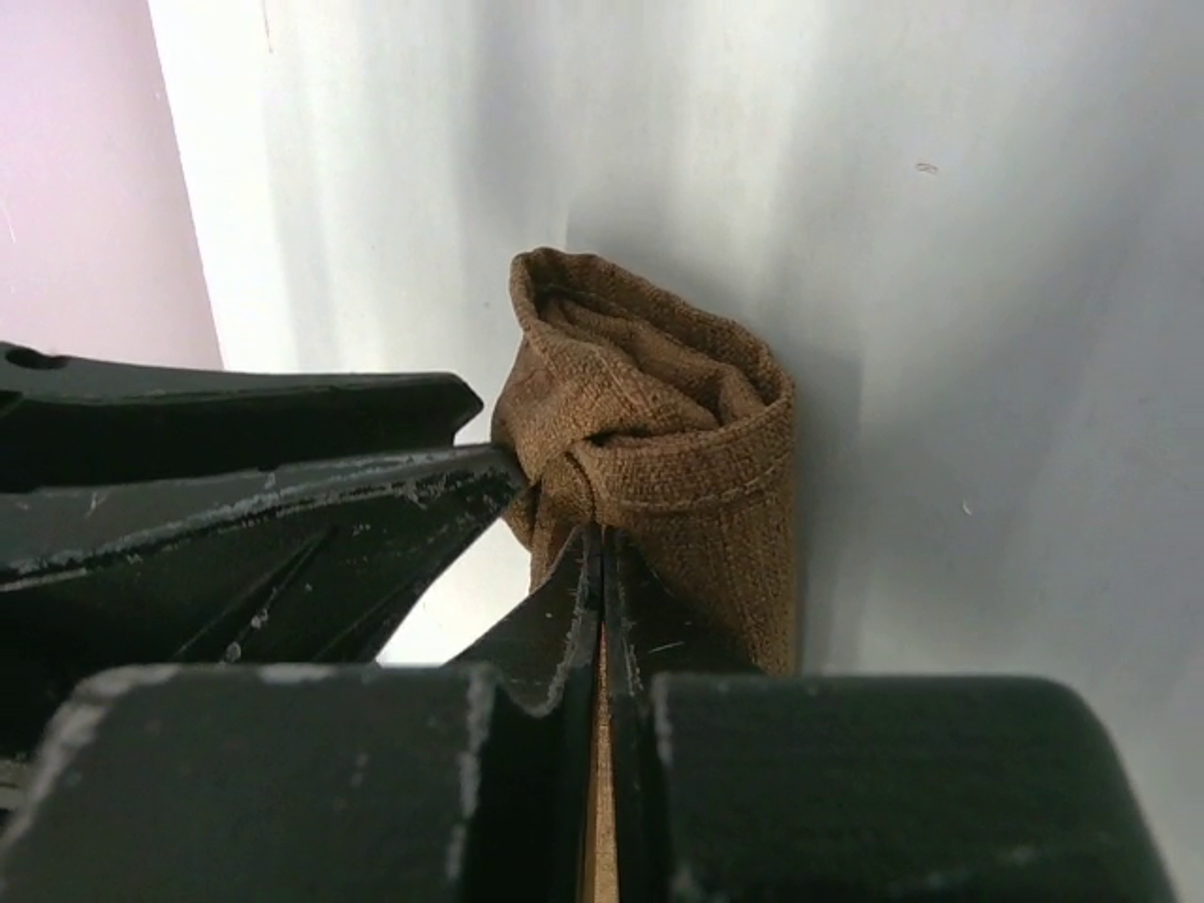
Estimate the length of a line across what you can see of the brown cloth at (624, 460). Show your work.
Physical span: about 5.0 cm
Edge pixels: (520, 460), (791, 460)
Apparent span = 791 - 520 = 271 px
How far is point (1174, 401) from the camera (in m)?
0.09
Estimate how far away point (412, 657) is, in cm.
36.1
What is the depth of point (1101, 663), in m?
0.10
